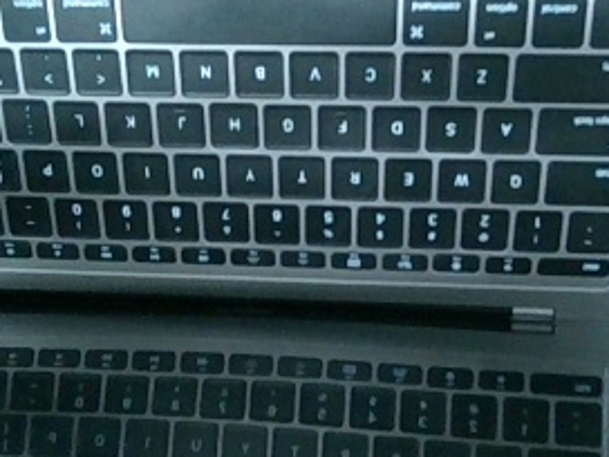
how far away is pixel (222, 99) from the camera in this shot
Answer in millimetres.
305
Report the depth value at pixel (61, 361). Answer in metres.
0.244
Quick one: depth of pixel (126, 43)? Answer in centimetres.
30.0
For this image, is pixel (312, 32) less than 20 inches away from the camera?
yes
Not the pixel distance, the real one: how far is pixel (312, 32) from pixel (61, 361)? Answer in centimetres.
13.4
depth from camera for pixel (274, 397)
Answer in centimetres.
21.1
